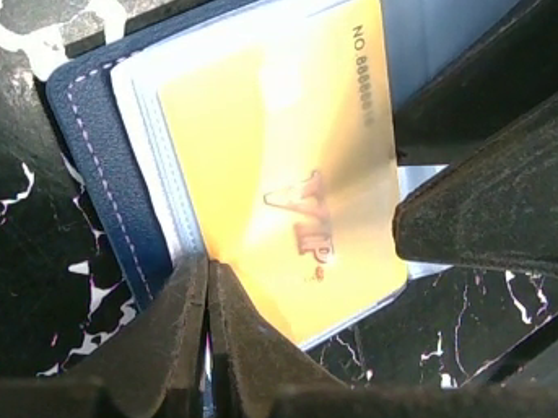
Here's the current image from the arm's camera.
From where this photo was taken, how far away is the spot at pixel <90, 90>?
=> 12 centimeters.
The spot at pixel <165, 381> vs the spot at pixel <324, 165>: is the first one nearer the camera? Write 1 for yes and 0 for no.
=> 1
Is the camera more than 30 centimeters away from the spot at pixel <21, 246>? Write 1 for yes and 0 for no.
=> 0
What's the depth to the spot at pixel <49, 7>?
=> Approximately 12 centimeters.
